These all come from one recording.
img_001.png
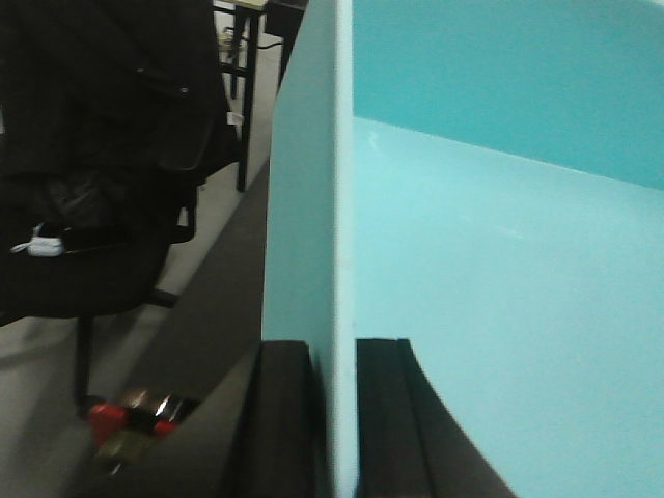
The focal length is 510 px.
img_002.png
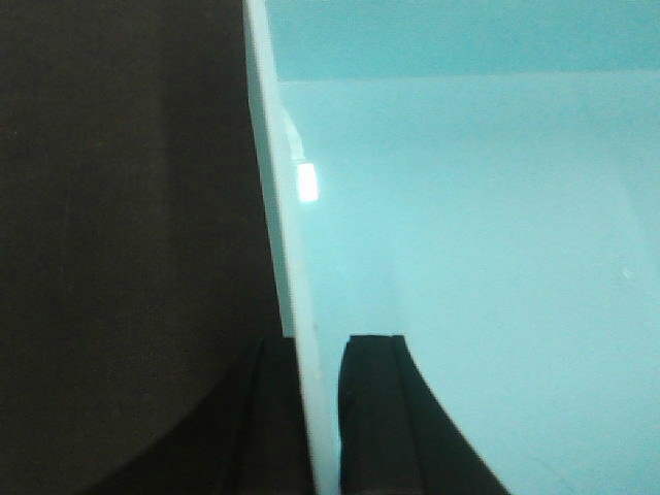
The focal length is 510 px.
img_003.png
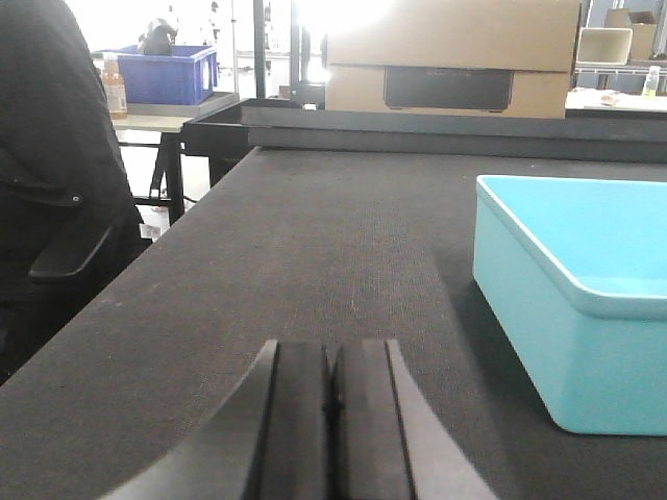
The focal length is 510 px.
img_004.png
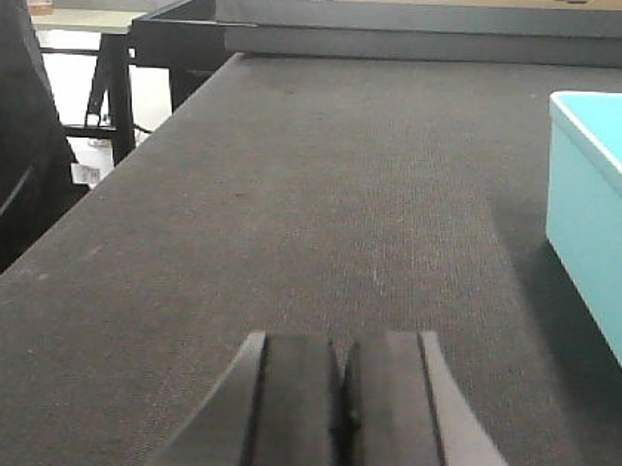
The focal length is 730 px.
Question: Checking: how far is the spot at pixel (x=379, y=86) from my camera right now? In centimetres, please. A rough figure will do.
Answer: ~86 centimeters.

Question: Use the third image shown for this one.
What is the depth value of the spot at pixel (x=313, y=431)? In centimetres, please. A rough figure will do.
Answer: ~8 centimeters.

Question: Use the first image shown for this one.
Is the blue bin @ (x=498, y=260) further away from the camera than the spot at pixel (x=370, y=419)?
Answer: Yes.

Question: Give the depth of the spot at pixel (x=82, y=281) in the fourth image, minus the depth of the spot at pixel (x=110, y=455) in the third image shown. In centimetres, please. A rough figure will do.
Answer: 16 centimeters.

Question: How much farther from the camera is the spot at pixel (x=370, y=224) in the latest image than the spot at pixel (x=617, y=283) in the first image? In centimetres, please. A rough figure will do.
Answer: 26 centimeters.

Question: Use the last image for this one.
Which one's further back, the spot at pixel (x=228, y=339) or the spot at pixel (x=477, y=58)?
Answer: The spot at pixel (x=477, y=58).

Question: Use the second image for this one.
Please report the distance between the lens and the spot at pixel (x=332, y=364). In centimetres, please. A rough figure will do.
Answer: ~23 centimeters.

